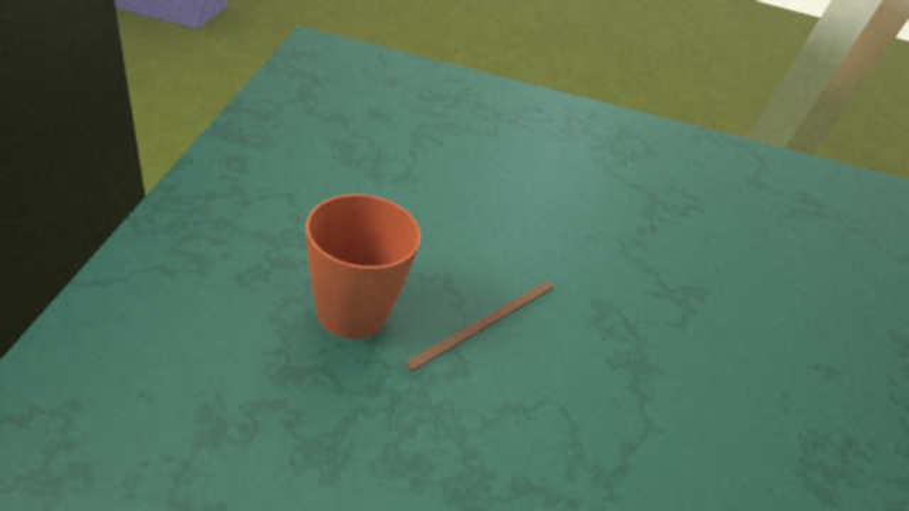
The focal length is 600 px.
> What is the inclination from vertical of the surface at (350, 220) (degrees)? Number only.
7
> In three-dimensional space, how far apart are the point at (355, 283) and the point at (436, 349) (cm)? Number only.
10.3
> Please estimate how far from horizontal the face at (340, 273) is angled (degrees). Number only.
85
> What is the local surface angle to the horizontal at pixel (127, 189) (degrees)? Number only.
90
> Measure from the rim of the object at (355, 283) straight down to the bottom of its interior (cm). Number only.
8.9
